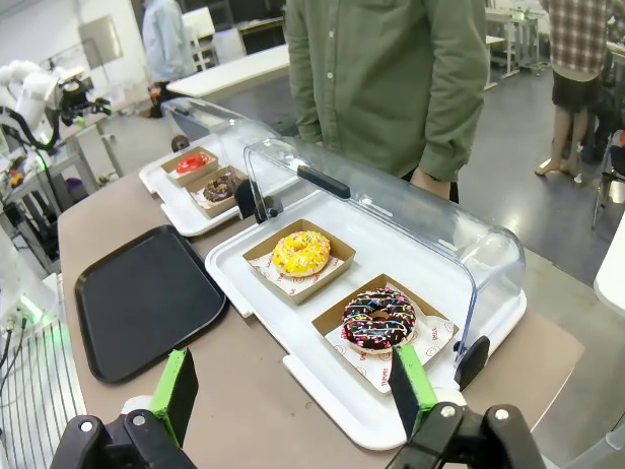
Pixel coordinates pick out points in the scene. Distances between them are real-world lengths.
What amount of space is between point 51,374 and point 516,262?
941mm

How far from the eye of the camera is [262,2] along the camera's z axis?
442.9 centimetres

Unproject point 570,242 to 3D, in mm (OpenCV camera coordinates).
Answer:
(1284, 33, 1516)

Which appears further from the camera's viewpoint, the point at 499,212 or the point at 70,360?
the point at 499,212

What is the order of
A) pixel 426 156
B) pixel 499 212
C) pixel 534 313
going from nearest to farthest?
pixel 534 313
pixel 426 156
pixel 499 212

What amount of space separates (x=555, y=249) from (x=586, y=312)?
402 millimetres

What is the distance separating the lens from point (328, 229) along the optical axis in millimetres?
656

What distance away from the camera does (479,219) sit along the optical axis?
36.3 cm

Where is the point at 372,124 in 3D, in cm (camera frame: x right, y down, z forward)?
(11.7, -21.4, 68.8)

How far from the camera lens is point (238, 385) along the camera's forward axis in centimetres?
44.5

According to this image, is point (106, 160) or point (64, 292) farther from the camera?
point (106, 160)

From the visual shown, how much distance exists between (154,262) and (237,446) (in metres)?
0.423

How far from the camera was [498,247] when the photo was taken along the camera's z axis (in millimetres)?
334

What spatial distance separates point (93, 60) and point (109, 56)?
0.224m

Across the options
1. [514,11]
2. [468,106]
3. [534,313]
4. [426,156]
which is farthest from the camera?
[514,11]

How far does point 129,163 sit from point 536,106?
156.16 inches

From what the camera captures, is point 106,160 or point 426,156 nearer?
point 426,156

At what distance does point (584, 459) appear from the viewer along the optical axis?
0.544 metres

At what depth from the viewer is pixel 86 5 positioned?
11.657 ft

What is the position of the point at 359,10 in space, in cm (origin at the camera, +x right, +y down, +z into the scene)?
(8.2, -39.3, 56.0)

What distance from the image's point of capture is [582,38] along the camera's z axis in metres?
1.277

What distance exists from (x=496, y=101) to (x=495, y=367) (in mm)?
3353

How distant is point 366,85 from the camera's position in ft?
2.078
